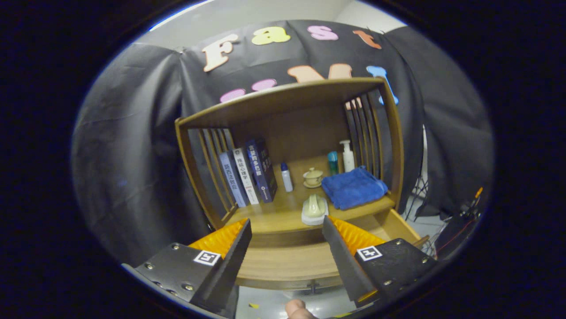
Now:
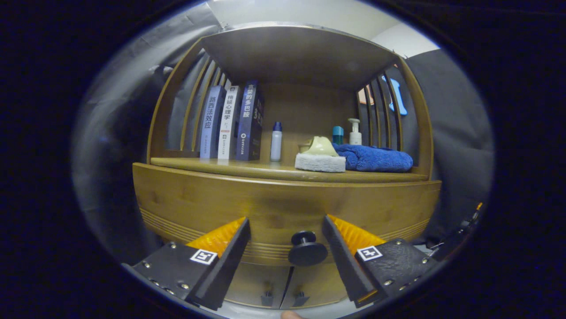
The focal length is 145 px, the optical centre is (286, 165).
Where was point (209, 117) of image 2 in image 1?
[232, 181]
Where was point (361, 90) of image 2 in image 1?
[348, 103]
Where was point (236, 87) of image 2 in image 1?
[240, 150]
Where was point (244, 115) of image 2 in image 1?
[257, 174]
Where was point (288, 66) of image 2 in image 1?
[272, 110]
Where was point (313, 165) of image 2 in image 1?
[311, 224]
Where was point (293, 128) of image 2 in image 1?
[296, 157]
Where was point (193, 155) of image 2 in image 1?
[235, 207]
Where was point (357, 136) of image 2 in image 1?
[349, 155]
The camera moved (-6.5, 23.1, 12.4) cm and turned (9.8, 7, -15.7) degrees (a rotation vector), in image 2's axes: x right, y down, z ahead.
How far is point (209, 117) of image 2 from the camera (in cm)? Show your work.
Match in image 1: (232, 181)
Lens distortion: too large to triangulate
Estimated depth ≈ 33.5 cm
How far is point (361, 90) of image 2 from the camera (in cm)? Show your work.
Match in image 1: (348, 103)
Lens distortion: too large to triangulate
Estimated depth ≈ 47.9 cm
